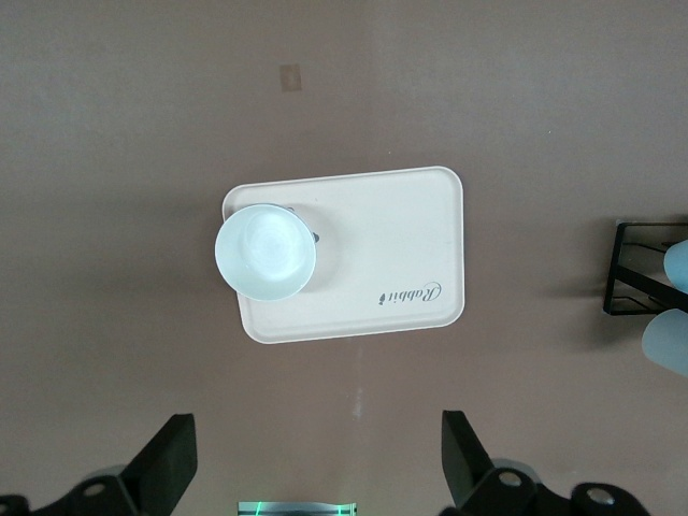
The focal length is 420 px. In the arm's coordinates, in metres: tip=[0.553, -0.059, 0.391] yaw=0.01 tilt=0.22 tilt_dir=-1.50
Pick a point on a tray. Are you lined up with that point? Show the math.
Tray: pixel (388, 274)
Where the gripper would land: (334, 219)
Error right in the picture ~ 0.071 m
Error up in the picture ~ -0.078 m
Picture right, in the arm's axes = (cos(yaw), sin(yaw)) = (cos(0.01), sin(0.01)) = (1.000, 0.010)
Picture up, in the arm's axes = (-sin(yaw), cos(yaw)) = (-0.010, 1.000)
Move = error right * picture right + error up * picture up = 0.071 * (1.000, 0.010) + (-0.078) * (-0.010, 1.000) = (0.072, -0.077) m
Goal = tip + move = (0.553, -0.059) + (0.072, -0.077) = (0.625, -0.136) m
Distance to move = sqrt(0.072**2 + (-0.077)**2) = 0.105 m
Lined up (within 0.02 m)? 0.105 >= 0.02, so no
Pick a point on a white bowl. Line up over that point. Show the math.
White bowl: pixel (263, 244)
Where the gripper would land: (334, 219)
Error right in the picture ~ -0.090 m
Error up in the picture ~ -0.027 m
Picture right, in the arm's axes = (cos(yaw), sin(yaw)) = (cos(0.01), sin(0.01)) = (1.000, 0.010)
Picture up, in the arm's axes = (-sin(yaw), cos(yaw)) = (-0.010, 1.000)
Move = error right * picture right + error up * picture up = -0.090 * (1.000, 0.010) + (-0.027) * (-0.010, 1.000) = (-0.090, -0.028) m
Goal = tip + move = (0.553, -0.059) + (-0.090, -0.028) = (0.463, -0.087) m
Distance to move = sqrt((-0.090)**2 + (-0.028)**2) = 0.094 m
Lined up before moving (within 0.02 m)? 0.094 >= 0.02, so no
